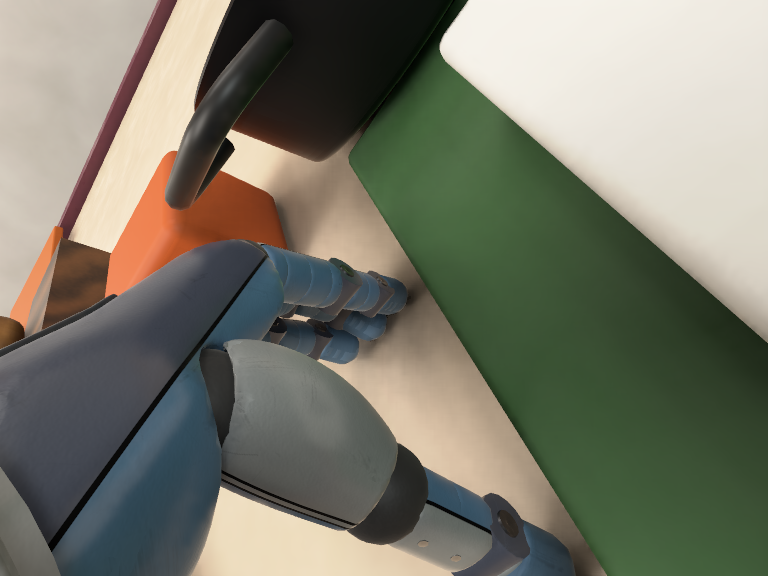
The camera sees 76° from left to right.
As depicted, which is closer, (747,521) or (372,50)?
(747,521)

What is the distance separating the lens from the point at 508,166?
124 millimetres

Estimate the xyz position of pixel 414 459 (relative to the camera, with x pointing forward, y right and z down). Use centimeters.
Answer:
(9.6, 0.6, 3.4)

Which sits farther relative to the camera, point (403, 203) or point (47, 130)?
point (47, 130)

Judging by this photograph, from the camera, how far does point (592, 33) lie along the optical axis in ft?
0.264

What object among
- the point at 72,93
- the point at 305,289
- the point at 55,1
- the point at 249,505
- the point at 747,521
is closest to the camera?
the point at 747,521

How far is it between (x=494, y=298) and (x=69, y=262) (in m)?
0.329

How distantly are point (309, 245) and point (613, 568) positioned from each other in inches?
8.23

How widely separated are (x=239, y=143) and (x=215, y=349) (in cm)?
35.6

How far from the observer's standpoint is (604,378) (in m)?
0.090

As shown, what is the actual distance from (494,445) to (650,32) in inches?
4.29

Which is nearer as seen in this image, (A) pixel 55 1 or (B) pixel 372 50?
(B) pixel 372 50

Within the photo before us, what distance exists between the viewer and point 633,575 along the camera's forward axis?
78 mm

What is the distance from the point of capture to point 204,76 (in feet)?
0.543

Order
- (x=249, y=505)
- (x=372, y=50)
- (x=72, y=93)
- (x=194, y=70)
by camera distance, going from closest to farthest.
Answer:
(x=372, y=50) < (x=249, y=505) < (x=194, y=70) < (x=72, y=93)

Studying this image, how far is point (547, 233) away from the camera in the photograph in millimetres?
109

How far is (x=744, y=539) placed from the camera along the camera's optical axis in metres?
0.069

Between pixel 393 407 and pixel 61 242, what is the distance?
299 millimetres

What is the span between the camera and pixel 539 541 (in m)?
0.107

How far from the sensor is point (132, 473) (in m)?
0.058

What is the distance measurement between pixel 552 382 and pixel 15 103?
7.948ft

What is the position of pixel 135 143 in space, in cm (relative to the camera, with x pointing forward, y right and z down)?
(82.1, -41.5, -24.2)

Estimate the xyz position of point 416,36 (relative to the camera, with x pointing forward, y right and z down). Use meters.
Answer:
(0.159, 0.011, -0.081)
